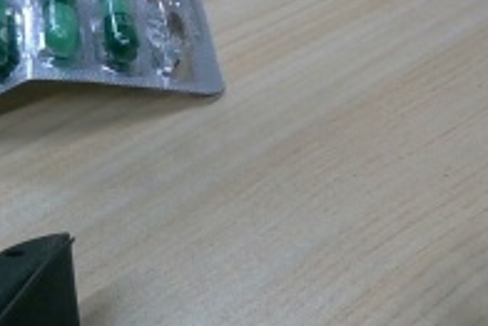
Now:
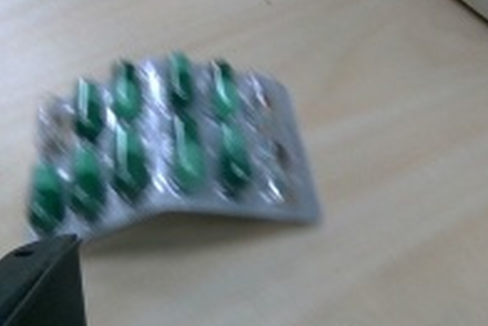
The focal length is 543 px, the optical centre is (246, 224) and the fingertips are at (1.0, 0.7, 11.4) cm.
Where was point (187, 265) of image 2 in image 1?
[70, 145]
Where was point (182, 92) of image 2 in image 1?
out of view
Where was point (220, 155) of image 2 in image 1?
[104, 26]
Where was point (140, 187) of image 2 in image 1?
[11, 63]
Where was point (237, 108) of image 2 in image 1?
out of view
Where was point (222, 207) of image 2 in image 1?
[107, 80]
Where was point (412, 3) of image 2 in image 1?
out of view
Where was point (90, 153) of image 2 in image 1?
out of view
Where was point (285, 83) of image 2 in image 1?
out of view
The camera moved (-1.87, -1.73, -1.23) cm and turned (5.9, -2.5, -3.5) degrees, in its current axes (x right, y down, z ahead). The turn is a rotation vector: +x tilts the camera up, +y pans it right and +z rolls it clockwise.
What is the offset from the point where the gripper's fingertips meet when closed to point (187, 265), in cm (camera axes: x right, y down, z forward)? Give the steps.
Same point in image 1: (70, 145)
Lens distortion: small
Corrected for the turn = (70, 145) rotated by (-5.9, 2.5, 3.5) degrees = (101, 192)
Disparity in x = 101 - 187 = -86 px
Pixels from centre = 101 - 246 = -145 px
Depth = (focal length * move right - pixels from centre * move ahead) / disparity = (543 * (-1.87) - (-145) * (-1.23)) / (-86) = (-1015.41 - 178.35) / (-86) = -1193.76 / (-86) = 13.9 cm
Right of the camera = (x - centre x) * depth / focal length = (187 - 246) * 13.9 / 543 = -1.5 cm
Down from the camera = (y - centre y) * depth / focal length = (265 - 224) * 13.9 / 543 = 1.0 cm
From the fingertips = (right, down, depth) - fingertips = (-1.5, 1.0, 13.9) - (1.0, 0.7, 11.4) = (-2.5, 0.3, 2.5) cm
Would closing now pinch that exact spot? no
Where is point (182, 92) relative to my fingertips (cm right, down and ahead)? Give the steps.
Same point in image 1: out of view, so can't triangulate
Depth ≈ 15.1 cm
Right of the camera = (x - centre x) * depth / focal length = (182 - 246) * 15.1 / 543 = -1.8 cm
Down from the camera = (y - centre y) * depth / focal length = (92 - 224) * 15.1 / 543 = -3.7 cm
From the fingertips = (right, down, depth) - fingertips = (-1.8, -3.7, 15.1) - (1.0, 0.7, 11.4) = (-2.8, -4.4, 3.7) cm
Would closing now pinch that exact spot? no
